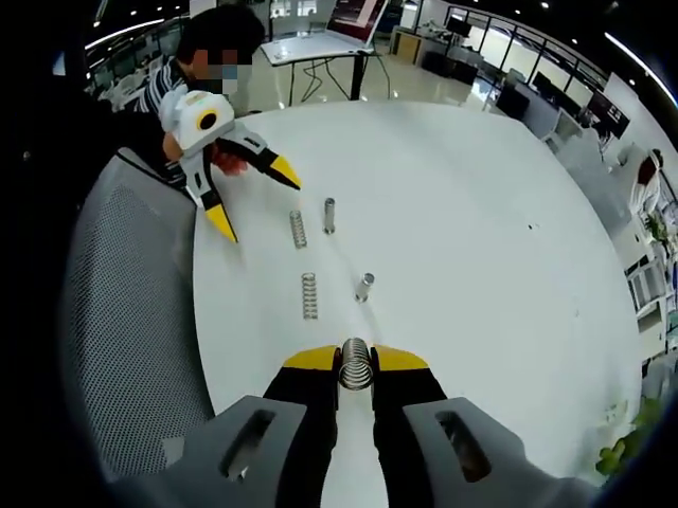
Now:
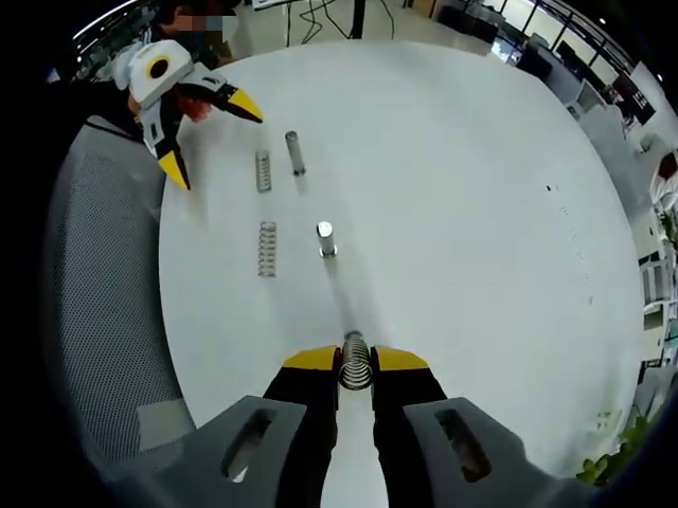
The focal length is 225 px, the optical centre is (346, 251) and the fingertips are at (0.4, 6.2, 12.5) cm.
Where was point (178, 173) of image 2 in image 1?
[227, 226]
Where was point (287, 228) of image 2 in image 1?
[324, 278]
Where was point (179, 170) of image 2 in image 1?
[228, 224]
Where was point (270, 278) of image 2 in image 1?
[314, 320]
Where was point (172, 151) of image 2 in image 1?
[220, 205]
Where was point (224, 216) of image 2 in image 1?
[264, 266]
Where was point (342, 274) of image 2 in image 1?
[374, 315]
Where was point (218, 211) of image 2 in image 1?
[255, 260]
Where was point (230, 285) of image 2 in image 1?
[276, 326]
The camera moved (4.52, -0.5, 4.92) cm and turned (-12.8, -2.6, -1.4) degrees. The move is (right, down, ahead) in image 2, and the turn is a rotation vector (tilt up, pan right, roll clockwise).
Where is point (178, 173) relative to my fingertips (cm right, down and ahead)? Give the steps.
Match in image 1: (227, 226)
Lens distortion: too large to triangulate
Depth by eye ~ 16.6 cm
Right of the camera ~ -16.6 cm
Down from the camera ~ -7.8 cm
From the fingertips = (right, down, depth) - fingertips = (-16.6, -7.8, 16.6) - (0.4, 6.2, 12.5) = (-17.0, -14.0, 4.1) cm
Would the fingertips close on that exact spot? no
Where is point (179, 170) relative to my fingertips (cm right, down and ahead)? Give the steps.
Match in image 1: (228, 224)
Lens distortion: too large to triangulate
Depth by eye ~ 16.6 cm
Right of the camera ~ -16.5 cm
Down from the camera ~ -8.0 cm
From the fingertips = (right, down, depth) - fingertips = (-16.5, -8.0, 16.6) - (0.4, 6.2, 12.5) = (-16.9, -14.2, 4.1) cm
Would the fingertips close on that exact spot? no
